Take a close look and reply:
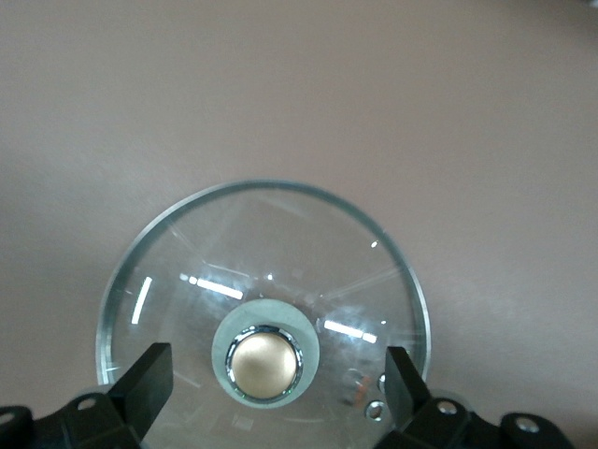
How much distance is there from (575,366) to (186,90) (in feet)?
1.227

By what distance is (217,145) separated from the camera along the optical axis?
281 millimetres

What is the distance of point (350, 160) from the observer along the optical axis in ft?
0.937

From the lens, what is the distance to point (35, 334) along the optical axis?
26.2 cm

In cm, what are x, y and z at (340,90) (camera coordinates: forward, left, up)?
(29.0, -3.1, 11.1)

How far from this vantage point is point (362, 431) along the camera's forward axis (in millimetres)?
268

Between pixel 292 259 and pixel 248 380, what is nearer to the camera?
pixel 248 380

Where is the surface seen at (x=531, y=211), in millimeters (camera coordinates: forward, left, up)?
(290, -185, 13)

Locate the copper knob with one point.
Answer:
[264,364]

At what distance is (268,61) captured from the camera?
0.289 meters

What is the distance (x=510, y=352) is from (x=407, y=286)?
96 mm

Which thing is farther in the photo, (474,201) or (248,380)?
(474,201)

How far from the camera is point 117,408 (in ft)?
0.362

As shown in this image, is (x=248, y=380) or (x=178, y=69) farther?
(x=178, y=69)

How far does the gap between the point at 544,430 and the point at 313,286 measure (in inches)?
7.47

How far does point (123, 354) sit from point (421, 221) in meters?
0.246

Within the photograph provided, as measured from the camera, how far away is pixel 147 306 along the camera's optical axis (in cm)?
26.8

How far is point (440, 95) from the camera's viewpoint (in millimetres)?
295
